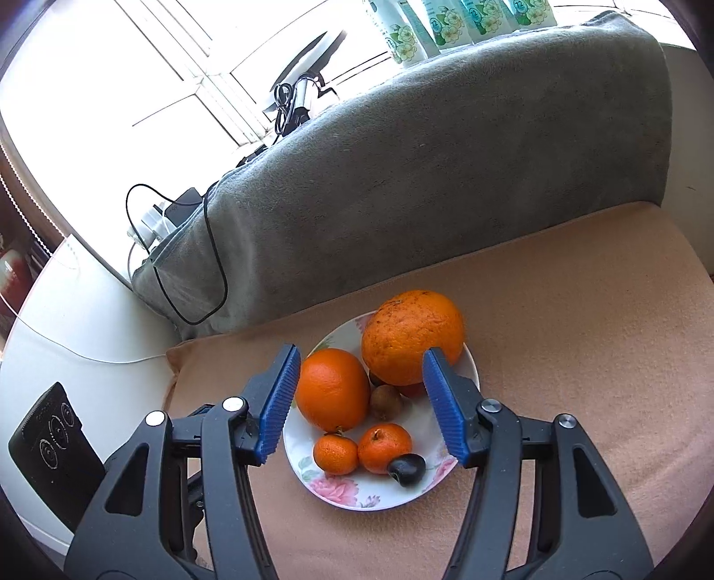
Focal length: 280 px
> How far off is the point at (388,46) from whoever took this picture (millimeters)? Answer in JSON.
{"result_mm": 264}
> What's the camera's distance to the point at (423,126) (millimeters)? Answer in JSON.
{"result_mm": 168}
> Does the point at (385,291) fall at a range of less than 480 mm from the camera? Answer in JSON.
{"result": true}
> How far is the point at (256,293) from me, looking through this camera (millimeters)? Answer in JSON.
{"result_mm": 311}
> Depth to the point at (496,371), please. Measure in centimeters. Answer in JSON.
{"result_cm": 19}
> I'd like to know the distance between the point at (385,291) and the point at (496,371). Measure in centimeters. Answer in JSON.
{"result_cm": 15}
